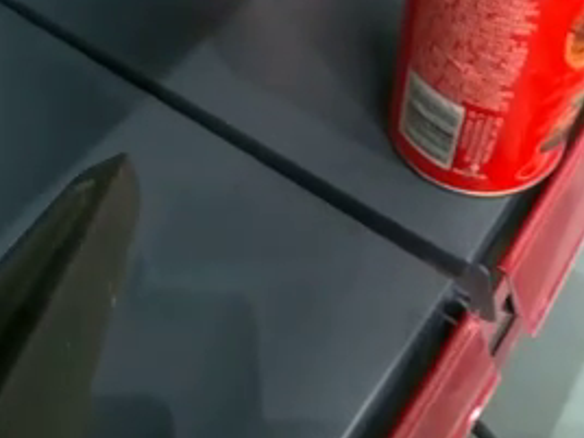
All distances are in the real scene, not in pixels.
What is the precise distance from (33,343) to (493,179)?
0.19 m

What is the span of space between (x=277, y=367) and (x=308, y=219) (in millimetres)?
54

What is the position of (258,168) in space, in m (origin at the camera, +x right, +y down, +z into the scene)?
(-0.011, -0.018, 0.262)

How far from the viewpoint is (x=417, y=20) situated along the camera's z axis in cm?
22.0

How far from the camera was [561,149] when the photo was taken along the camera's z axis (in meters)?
0.26

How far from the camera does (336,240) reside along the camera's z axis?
0.25 metres

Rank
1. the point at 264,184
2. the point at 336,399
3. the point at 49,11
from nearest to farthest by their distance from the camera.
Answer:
the point at 336,399 < the point at 264,184 < the point at 49,11

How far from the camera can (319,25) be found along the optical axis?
296 millimetres

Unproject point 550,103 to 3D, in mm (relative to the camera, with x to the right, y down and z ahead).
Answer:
(81, -36, 219)

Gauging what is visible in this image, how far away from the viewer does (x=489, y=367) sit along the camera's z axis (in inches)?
9.90

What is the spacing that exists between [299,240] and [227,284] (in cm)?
2.8

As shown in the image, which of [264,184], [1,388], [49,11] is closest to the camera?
[1,388]

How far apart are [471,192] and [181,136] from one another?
0.11 m

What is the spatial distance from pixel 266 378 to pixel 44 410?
13.3 cm

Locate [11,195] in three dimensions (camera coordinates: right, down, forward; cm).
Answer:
(-9.6, -0.8, 26.1)

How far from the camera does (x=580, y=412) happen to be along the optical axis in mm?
1094

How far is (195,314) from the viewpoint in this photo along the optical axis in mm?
235

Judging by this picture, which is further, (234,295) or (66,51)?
(66,51)

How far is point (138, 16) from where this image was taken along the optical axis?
0.987 feet

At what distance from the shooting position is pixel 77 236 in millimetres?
109

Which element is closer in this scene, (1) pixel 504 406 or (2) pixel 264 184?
(2) pixel 264 184

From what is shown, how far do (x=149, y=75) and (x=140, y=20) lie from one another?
0.095 feet

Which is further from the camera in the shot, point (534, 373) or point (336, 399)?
point (534, 373)
